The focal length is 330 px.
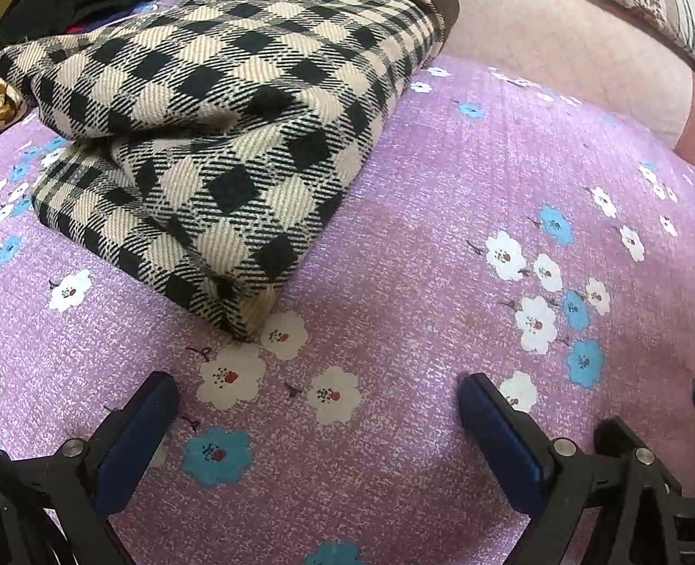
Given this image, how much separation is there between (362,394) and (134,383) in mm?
82

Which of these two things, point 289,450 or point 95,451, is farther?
point 289,450

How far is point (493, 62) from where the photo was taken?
1.081 ft

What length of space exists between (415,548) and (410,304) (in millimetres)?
92

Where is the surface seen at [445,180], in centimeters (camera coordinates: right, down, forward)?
(5.5, -5.6, 17.2)

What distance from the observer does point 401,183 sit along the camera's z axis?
168 mm

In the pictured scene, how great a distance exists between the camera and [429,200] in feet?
0.53

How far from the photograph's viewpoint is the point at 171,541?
0.07 metres

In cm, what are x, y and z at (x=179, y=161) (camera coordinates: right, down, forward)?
(-5.5, -4.0, 9.5)

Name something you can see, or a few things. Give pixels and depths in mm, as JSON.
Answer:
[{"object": "purple flowered bedspread", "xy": [430, 254], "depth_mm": 145}, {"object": "black-and-cream checked garment", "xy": [236, 117], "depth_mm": 96}]

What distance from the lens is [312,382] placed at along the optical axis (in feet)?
0.36

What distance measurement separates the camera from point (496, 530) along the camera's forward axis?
3.30 inches

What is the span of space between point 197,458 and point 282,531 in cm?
3.7

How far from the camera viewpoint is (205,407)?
101 mm

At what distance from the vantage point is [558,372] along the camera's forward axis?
0.12 m

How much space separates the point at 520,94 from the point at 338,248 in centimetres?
27.5

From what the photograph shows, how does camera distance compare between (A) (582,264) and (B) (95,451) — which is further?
(A) (582,264)

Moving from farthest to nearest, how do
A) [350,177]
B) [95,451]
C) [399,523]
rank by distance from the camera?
[350,177]
[399,523]
[95,451]
